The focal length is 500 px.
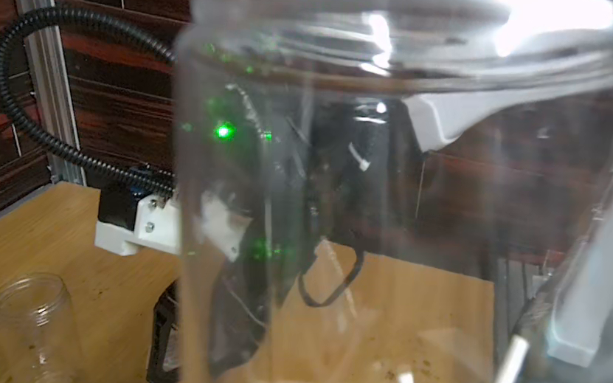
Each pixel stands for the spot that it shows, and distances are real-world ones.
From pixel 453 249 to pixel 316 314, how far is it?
0.124 ft

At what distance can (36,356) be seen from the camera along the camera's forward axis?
48.3 centimetres

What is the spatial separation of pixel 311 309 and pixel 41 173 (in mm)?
869

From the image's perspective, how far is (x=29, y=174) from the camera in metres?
0.870

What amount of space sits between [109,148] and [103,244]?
1.711ft

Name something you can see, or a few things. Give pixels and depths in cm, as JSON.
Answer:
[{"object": "jar", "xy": [417, 202], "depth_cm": 12.2}]

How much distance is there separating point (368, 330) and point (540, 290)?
4.4cm

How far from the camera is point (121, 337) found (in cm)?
60.2

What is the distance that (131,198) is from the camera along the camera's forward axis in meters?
0.407

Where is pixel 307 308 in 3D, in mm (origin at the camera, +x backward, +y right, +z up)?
(-127, 2, -28)

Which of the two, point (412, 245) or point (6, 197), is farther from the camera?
point (6, 197)

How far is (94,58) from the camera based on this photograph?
32.27 inches

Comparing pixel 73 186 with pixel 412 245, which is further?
pixel 73 186

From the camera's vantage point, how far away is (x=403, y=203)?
0.122m

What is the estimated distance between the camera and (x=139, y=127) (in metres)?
0.844

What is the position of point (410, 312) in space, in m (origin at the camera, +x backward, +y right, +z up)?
(-0.117, 0.026, -0.027)

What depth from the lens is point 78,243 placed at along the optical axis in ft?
2.431
